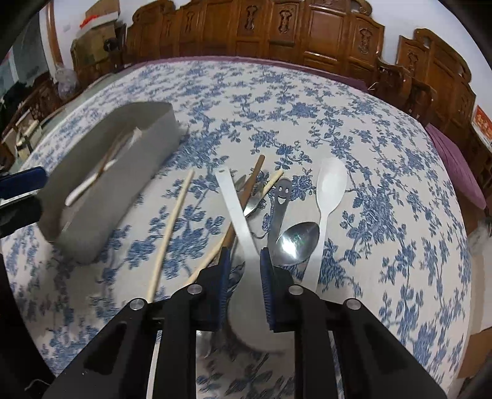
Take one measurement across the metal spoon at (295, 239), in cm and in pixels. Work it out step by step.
Actual span ≈ 3.0 cm
Opposite edges: (291, 226), (303, 261)
Span in pixels = √((303 - 291)² + (261 - 226)²) = 37 px
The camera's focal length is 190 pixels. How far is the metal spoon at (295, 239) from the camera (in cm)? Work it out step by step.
Depth = focal length · actual span / span in pixels = 190 · 3.0 / 37 = 15.4 cm
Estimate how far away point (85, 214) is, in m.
0.120
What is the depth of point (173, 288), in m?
0.134
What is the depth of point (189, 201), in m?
0.181
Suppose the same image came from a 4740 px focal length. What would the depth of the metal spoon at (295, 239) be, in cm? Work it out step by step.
Depth = focal length · actual span / span in pixels = 4740 · 3.0 / 37 = 384.3 cm
